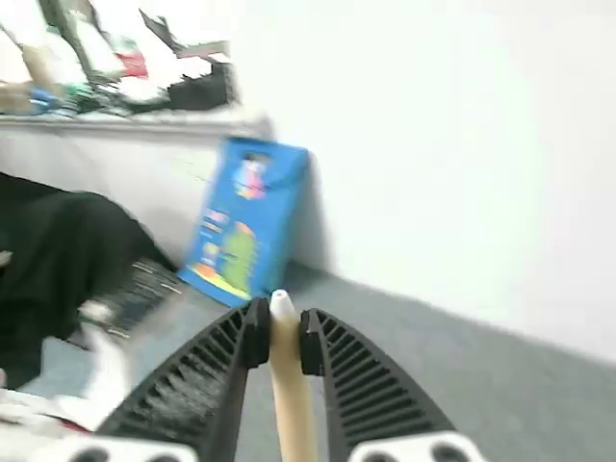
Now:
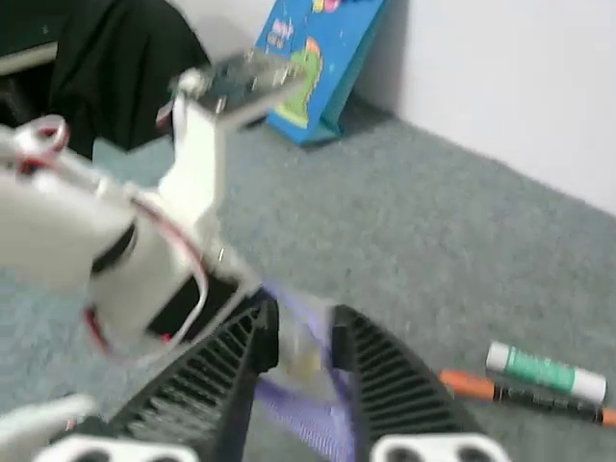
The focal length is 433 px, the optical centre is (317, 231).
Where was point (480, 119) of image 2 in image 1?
[396, 268]
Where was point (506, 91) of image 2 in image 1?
[409, 245]
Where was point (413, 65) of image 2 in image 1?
[332, 232]
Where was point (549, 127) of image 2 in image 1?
[449, 268]
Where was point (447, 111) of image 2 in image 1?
[367, 264]
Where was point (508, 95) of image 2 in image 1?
[411, 247]
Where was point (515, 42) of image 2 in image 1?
[404, 209]
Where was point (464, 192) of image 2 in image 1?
[396, 334]
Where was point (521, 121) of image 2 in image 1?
[427, 266]
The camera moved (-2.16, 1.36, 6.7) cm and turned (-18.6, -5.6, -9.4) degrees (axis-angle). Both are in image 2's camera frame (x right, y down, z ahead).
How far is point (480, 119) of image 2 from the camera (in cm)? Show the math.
In image 1: (396, 268)
Lens distortion: small
Without the rotation = (396, 268) rotated by (18.6, 5.6, 9.4) degrees = (447, 142)
Parallax in x = 447 - 480 = -33 px
Pixels from centre = 447 - 317 = 130 px
Depth = (focal length * move right - pixels from centre * move ahead) / parallax = (433 * (-2.16) - 130 * 6.7) / (-33) = (-935.28 - 871) / (-33) = -1806.28 / (-33) = 54.7 cm
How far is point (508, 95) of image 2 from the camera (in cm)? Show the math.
In image 1: (411, 247)
Lens distortion: small
Without the rotation = (411, 247) rotated by (18.6, 5.6, 9.4) degrees = (469, 122)
Parallax in x = 469 - 508 = -39 px
Pixels from centre = 469 - 317 = 152 px
Depth = (focal length * move right - pixels from centre * move ahead) / parallax = (433 * (-2.16) - 152 * 6.7) / (-39) = (-935.28 - 1018.4) / (-39) = -1953.68 / (-39) = 50.1 cm
